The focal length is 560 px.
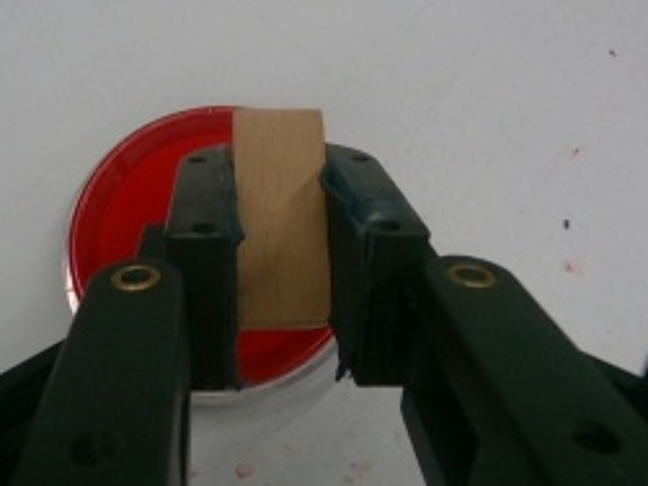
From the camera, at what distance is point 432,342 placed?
78 mm

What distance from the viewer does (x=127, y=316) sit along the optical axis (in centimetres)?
6.7

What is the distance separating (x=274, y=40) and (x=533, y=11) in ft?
0.284

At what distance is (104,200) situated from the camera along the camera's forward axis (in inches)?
5.56

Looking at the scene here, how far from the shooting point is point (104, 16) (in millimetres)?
178

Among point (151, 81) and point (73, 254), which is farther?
point (151, 81)

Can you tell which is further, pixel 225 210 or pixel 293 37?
pixel 293 37

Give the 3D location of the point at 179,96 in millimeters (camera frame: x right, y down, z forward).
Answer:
(-45, -46, 170)

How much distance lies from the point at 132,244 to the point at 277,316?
2.26 inches

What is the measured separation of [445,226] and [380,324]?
0.083m

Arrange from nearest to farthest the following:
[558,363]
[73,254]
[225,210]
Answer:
[558,363] < [225,210] < [73,254]

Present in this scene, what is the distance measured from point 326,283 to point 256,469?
0.061 m

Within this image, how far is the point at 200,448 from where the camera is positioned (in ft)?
0.447

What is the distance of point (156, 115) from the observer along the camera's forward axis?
16.7 centimetres

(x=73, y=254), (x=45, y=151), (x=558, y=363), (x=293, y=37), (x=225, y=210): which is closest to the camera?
(x=558, y=363)

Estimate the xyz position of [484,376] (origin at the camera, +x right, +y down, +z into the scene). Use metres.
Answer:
(0.017, 0.014, 0.064)

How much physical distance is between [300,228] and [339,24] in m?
0.109

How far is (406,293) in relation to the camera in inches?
3.41

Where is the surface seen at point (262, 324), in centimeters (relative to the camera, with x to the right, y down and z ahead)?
(-1.1, 1.5, 10.1)

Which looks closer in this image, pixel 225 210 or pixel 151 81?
pixel 225 210

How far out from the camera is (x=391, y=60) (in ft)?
0.599

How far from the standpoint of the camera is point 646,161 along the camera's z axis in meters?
0.179

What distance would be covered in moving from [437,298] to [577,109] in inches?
5.18
